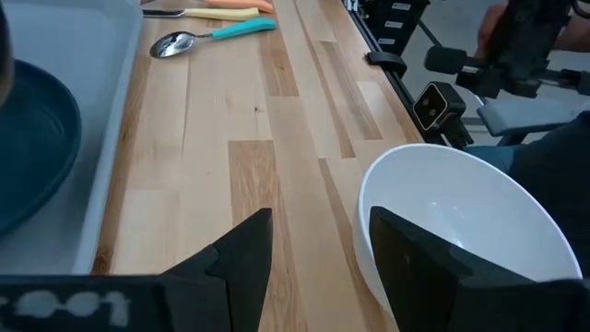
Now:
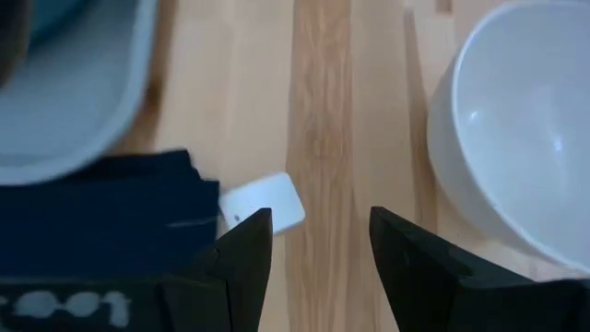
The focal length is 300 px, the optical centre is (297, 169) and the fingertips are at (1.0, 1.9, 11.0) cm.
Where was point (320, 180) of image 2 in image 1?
[273, 319]
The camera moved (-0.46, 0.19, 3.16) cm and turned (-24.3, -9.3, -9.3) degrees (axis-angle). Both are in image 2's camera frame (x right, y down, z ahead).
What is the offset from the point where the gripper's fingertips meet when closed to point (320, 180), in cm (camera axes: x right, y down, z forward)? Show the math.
In image 1: (273, 319)
Lens distortion: small
With the camera's turn undone = (273, 319) rotated by (24.3, 9.3, 9.3) degrees = (311, 180)
Parallax in x = 311 - 320 = -9 px, too small to triangulate
Depth ~ 20.4 cm
Right of the camera = (x - centre x) * depth / focal length = (320 - 297) * 20.4 / 300 = 1.6 cm
Down from the camera = (y - centre y) * depth / focal length = (180 - 169) * 20.4 / 300 = 0.7 cm
Offset = (right, down, depth) - fingertips = (1.6, 0.7, 20.4) - (1.0, 1.9, 11.0) = (0.6, -1.2, 9.4) cm
Between the fingers? no
